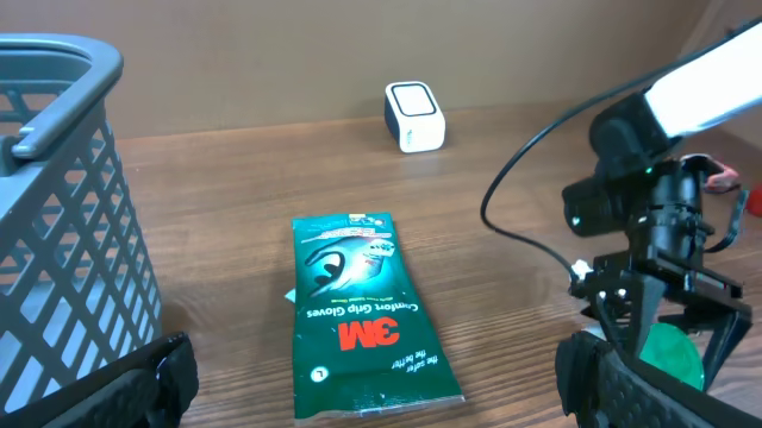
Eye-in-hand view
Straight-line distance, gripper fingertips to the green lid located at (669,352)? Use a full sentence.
The distance separating the green lid located at (669,352) from the fingertips is 334 millimeters.
